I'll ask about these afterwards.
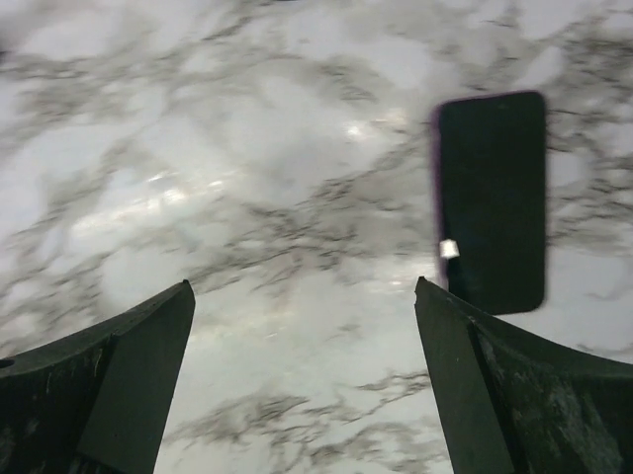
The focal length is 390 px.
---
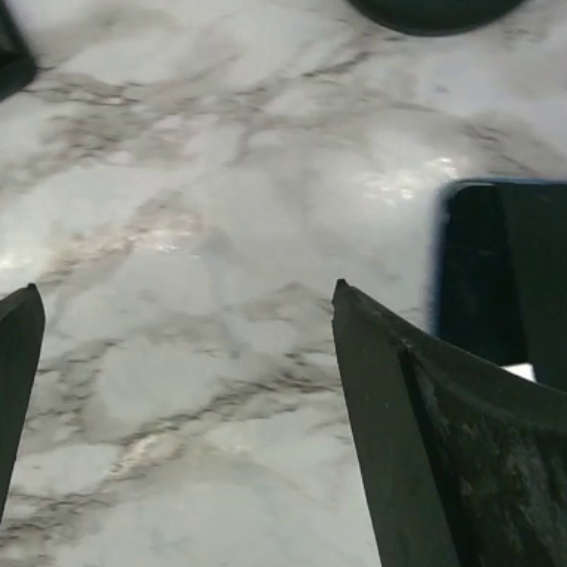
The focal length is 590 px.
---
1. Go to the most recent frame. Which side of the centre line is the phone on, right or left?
right
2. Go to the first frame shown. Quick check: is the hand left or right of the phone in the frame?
left
